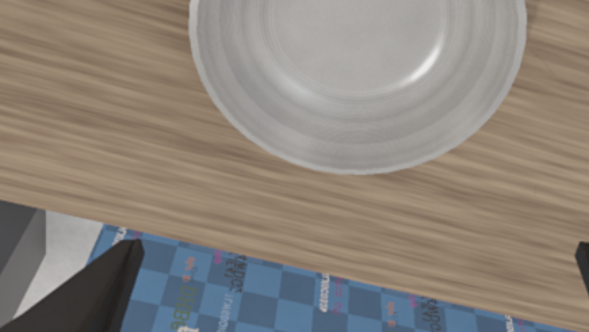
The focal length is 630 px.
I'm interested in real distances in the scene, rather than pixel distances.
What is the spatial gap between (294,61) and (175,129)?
0.076 metres

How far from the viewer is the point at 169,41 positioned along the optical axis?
0.289 metres

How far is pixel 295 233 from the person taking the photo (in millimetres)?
364

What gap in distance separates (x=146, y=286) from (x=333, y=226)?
453mm

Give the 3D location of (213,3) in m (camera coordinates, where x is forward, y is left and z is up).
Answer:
(0.252, 0.032, 0.064)

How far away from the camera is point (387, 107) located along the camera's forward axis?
29.1 centimetres

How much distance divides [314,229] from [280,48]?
121 mm

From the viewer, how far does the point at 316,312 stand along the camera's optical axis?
2.570 ft

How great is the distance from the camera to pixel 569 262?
36.0 cm

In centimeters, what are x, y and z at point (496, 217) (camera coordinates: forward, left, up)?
(34.1, -11.2, -2.8)

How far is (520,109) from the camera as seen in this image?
0.294 metres

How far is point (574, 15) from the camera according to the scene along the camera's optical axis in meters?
0.261

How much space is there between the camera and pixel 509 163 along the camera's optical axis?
316 mm
